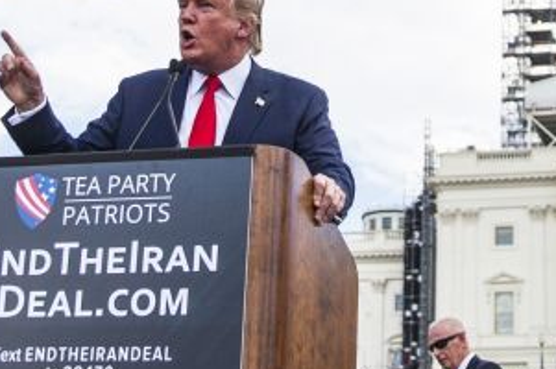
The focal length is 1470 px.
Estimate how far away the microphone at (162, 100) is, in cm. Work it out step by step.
Edge pixels: (177, 59), (132, 150)
Real size across the line of sight ≈ 28.3 cm
Size in the image = √((177 − 132)² + (150 − 59)²) = 102 px
Distance = focal length × real size / size in the image = 1470 × 28.3 / 102 = 407.9 cm
